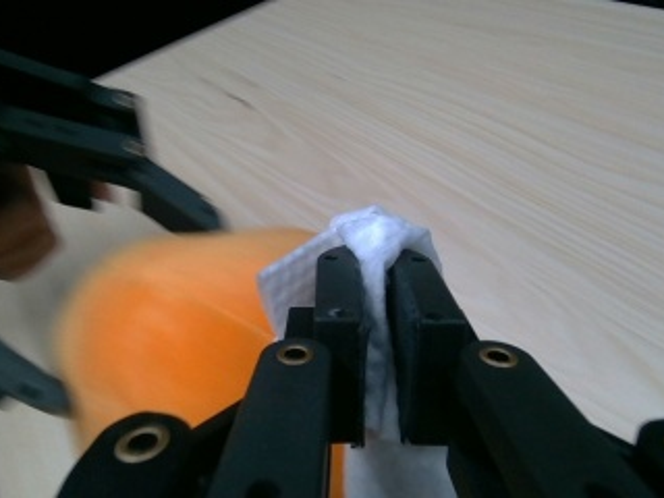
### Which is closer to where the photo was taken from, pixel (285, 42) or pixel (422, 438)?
pixel (422, 438)

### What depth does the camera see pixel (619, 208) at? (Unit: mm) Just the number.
261

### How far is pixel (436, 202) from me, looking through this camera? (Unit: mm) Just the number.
287

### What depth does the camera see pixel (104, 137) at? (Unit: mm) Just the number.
159

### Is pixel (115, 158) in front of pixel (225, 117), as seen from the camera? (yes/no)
Yes.

